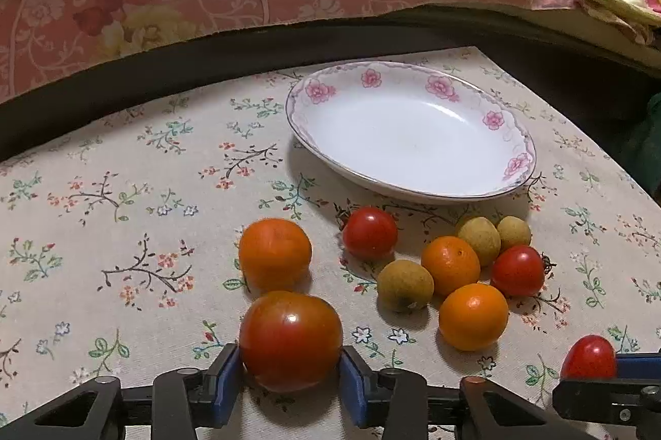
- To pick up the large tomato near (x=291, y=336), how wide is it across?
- 3.9 cm
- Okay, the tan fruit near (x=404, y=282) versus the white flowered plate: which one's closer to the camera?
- the tan fruit
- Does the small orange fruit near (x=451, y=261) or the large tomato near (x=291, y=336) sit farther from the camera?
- the small orange fruit
